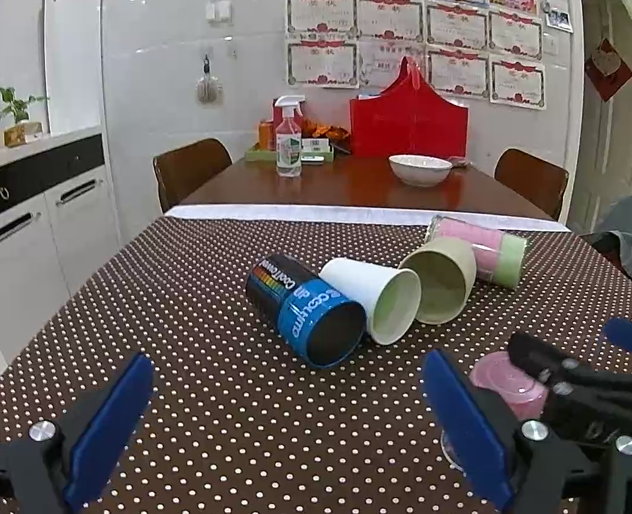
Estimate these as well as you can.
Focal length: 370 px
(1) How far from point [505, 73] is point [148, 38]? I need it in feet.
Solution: 5.0 ft
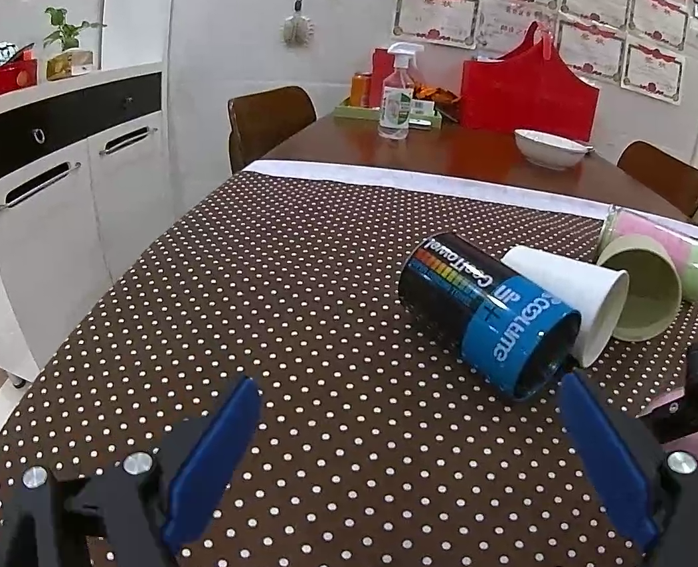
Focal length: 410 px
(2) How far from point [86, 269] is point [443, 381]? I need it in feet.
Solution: 4.1 ft
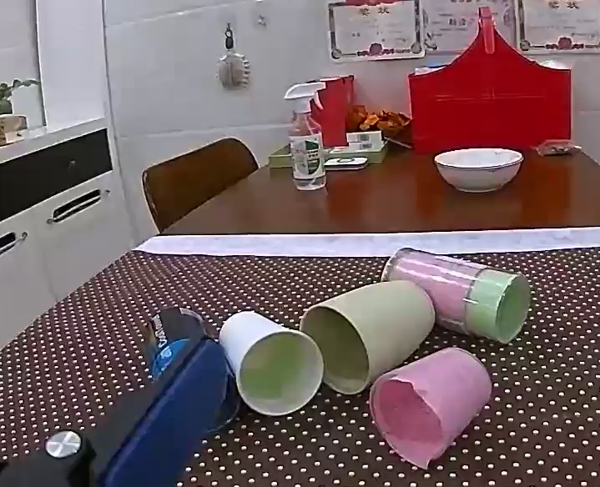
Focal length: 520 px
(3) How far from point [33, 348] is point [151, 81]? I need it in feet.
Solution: 4.4 ft
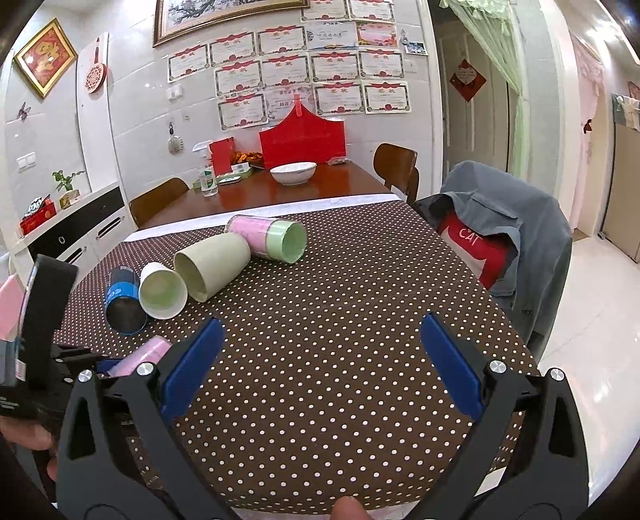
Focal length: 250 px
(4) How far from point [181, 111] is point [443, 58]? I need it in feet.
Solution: 7.6 ft
